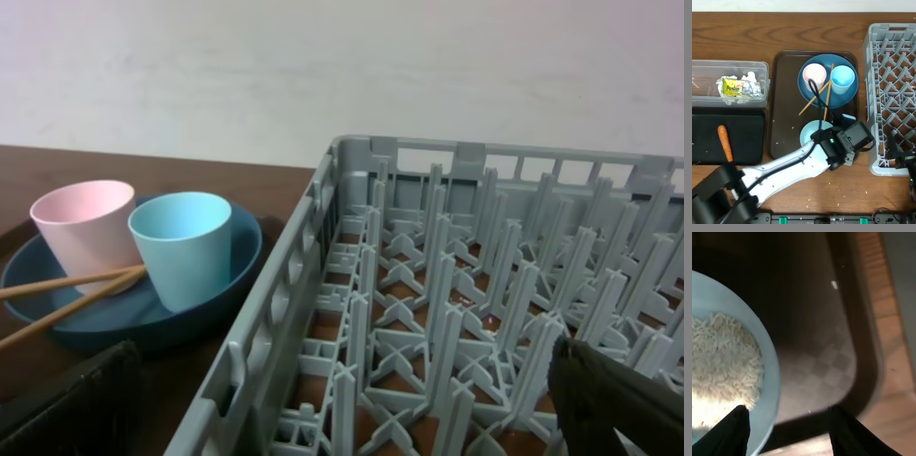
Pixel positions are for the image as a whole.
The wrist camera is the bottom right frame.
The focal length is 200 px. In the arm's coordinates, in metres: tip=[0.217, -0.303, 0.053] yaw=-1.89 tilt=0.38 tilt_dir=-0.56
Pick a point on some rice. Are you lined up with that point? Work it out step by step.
Rice: pixel (698, 369)
Spot straight below the gripper: (778, 382)
Error right in the image ≈ -0.054 m
Error up in the image ≈ 0.014 m
Image right, in the arm's axes = (cos(yaw), sin(yaw)) = (cos(-1.89), sin(-1.89)) = (-0.314, -0.949)
Image up, in the arm's axes = (-sin(yaw), cos(yaw)) = (0.949, -0.314)
Move = error right * image right + error up * image up = -0.054 * (-0.314, -0.949) + 0.014 * (0.949, -0.314) = (0.030, 0.047) m
Goal = tip + move = (0.217, -0.303) + (0.030, 0.047) = (0.247, -0.256) m
Distance to move = sqrt(0.030^2 + 0.047^2) = 0.056 m
Lined up (within 0.02 m)? 0.056 >= 0.02, so no
